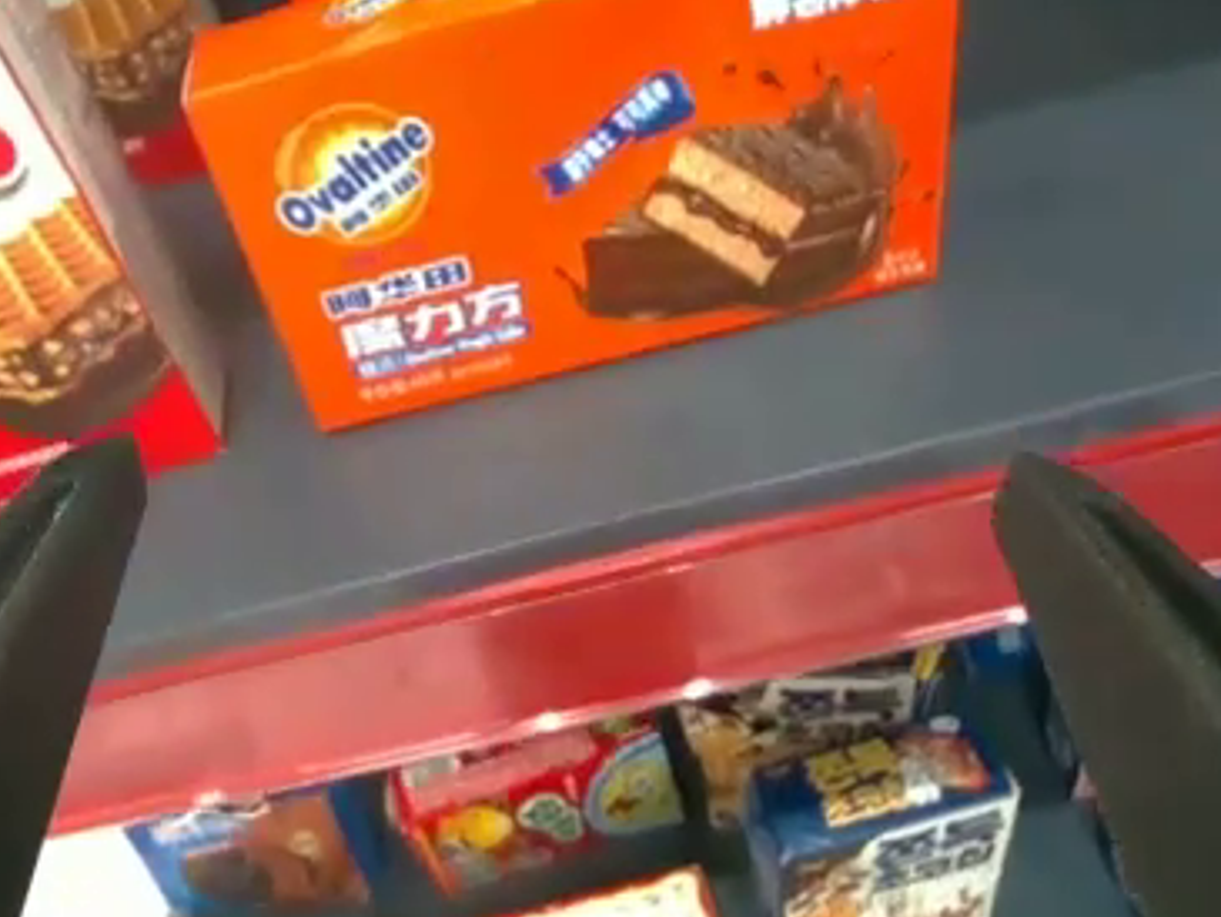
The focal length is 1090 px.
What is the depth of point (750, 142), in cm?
25.9
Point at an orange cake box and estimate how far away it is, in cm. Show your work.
Pixel: (573, 148)
Edges: (239, 232), (950, 55)
Apparent span = √((950 − 239)² + (232 − 55)²) = 733 px
Real span ≈ 17.1 cm
Distance from the camera = focal length × real span / apparent span = 1090 × 17.1 / 733 = 25.4 cm
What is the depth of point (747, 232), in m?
0.28
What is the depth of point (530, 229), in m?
0.27
